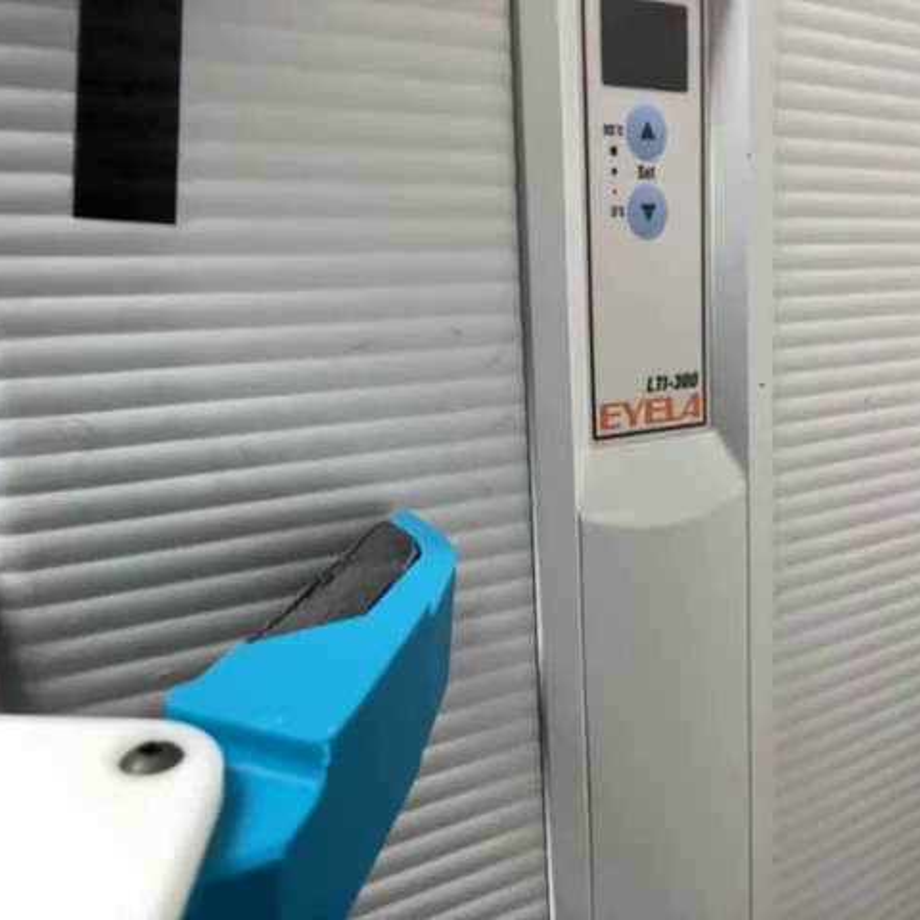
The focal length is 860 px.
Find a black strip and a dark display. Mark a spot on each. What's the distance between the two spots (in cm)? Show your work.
Black strip: pixel (127, 106), depth ≈ 11.8 cm
Dark display: pixel (643, 33), depth ≈ 15.4 cm
Offset in the image plane ≈ 8.4 cm
Depth offset = 15.4 - 11.8 = 3.6 cm
Straight-line distance = sqrt(offset in the image plane^2 + depth offset^2) = sqrt(8.4^2 + 3.6^2) = 9.1 cm
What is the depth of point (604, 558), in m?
0.166
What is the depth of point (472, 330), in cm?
14.9
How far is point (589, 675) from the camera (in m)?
0.169
